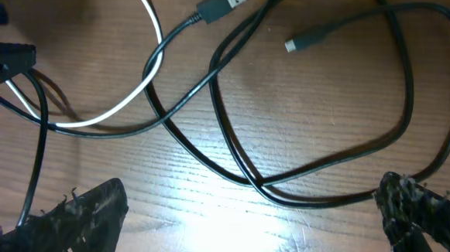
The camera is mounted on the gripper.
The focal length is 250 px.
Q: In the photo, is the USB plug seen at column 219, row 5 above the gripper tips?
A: yes
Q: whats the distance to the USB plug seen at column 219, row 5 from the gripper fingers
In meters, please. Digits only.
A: 0.136
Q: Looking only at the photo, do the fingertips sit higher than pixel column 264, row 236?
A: yes
